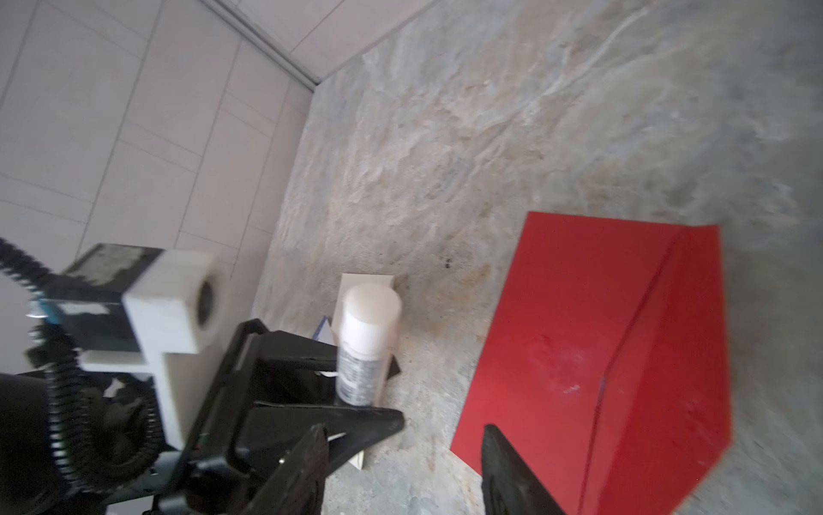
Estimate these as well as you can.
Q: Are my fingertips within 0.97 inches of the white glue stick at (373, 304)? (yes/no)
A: No
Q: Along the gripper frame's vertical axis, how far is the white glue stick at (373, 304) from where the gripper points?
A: Up: 1.0 inches
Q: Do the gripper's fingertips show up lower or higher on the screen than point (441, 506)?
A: Higher
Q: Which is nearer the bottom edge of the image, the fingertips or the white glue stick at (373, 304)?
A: The fingertips
